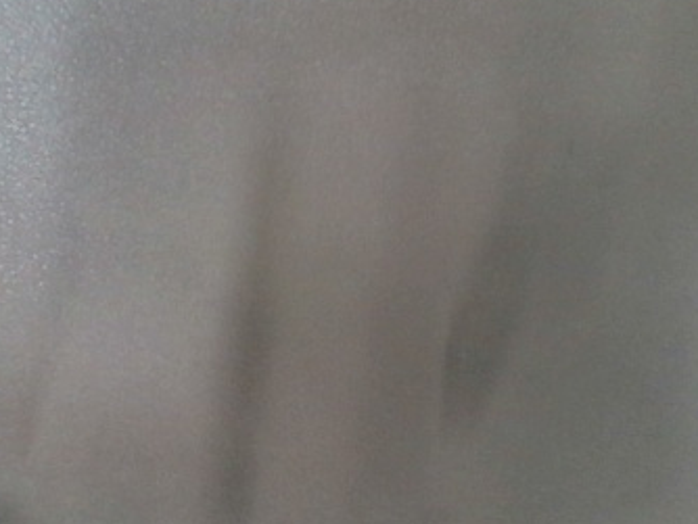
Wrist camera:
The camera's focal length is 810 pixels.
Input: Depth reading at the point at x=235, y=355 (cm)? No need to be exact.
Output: 16
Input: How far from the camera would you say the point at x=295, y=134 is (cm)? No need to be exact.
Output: 16
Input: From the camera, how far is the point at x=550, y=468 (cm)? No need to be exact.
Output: 18
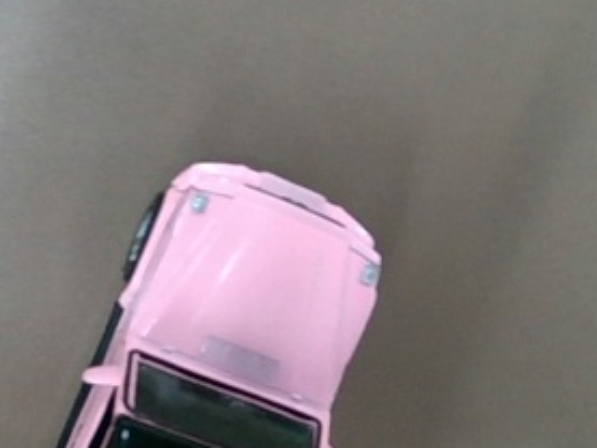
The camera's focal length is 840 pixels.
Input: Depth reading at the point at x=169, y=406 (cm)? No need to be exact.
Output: 15
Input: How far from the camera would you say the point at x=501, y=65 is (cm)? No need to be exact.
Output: 21
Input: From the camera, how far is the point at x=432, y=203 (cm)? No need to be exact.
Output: 21
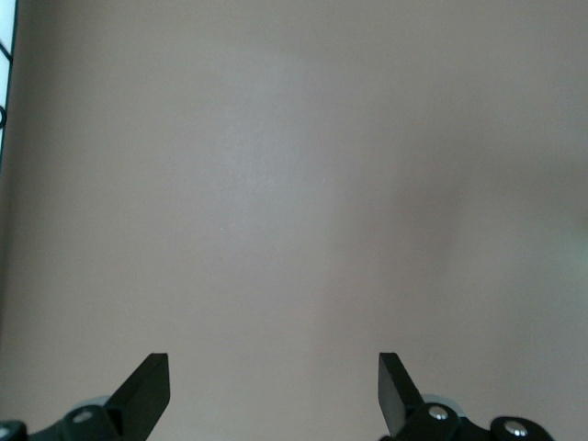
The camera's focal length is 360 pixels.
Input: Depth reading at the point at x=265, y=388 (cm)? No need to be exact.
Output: 56
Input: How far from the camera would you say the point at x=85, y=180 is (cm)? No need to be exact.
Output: 55
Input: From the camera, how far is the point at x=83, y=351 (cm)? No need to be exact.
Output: 57
